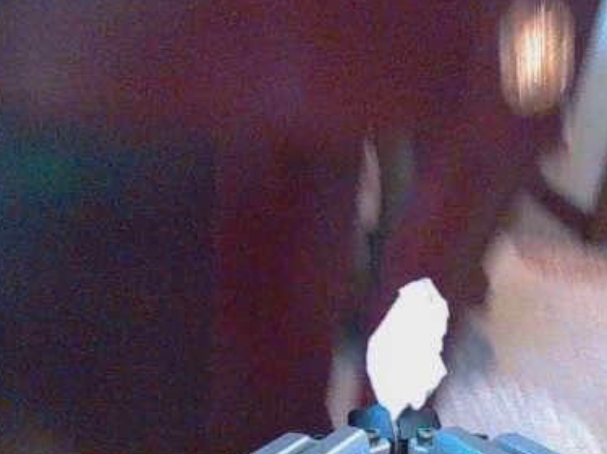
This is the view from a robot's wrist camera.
Give me the range from the camera to the spot at pixel (515, 304). Answer in m.

1.54

Report the depth value at the spot at pixel (593, 273). Answer in m.

1.74

Say which is more distant from the camera: the spot at pixel (549, 285) or the spot at pixel (531, 332).

spot at pixel (549, 285)

the depth at the spot at pixel (606, 307)? Answer in m.

1.57

How far does the camera sit from the spot at pixel (604, 128)? Answer in m.

1.87

